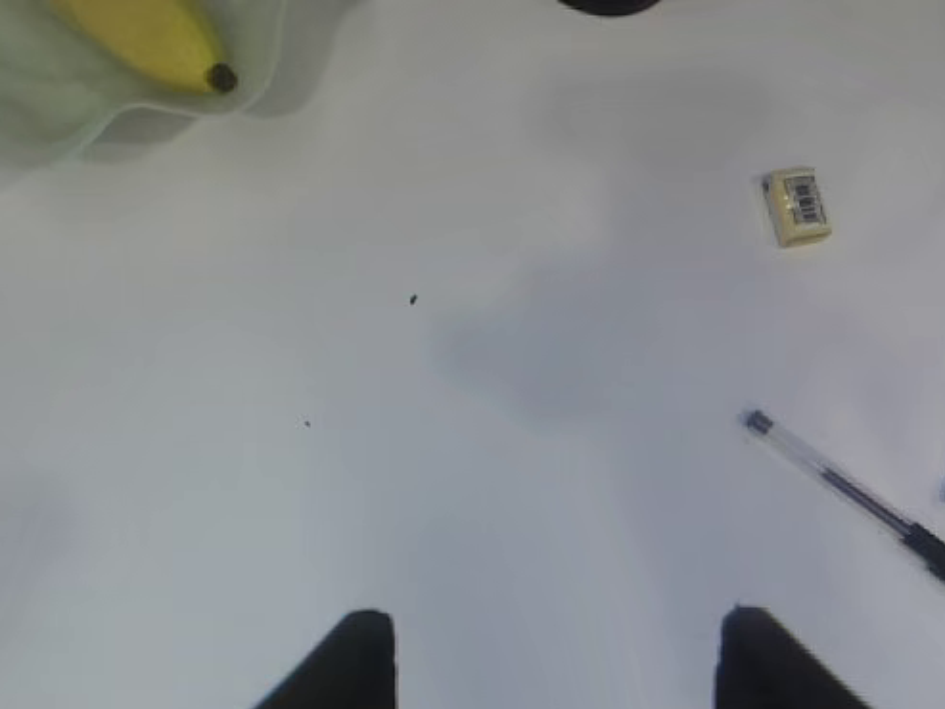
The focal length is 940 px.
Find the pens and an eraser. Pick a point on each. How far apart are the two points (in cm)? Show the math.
Pens: at (888, 518), depth ≈ 40.4 cm
Eraser: at (796, 207), depth ≈ 41.8 cm
Difference across the image ≈ 14.0 cm
Depth difference = 41.8 - 40.4 = 1.4 cm
Distance = √(difference across the image² + depth difference²) = √(14.0² + 1.4²) = 14.1 cm
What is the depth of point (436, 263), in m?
0.388
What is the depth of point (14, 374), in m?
0.344
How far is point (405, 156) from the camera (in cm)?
39.5
